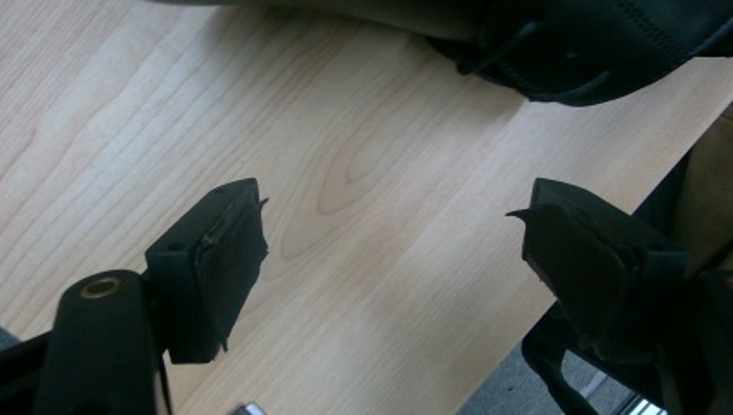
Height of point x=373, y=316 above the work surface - 0.0 centimetres
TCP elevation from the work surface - 8.4 centimetres
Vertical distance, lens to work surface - 19.3 centimetres
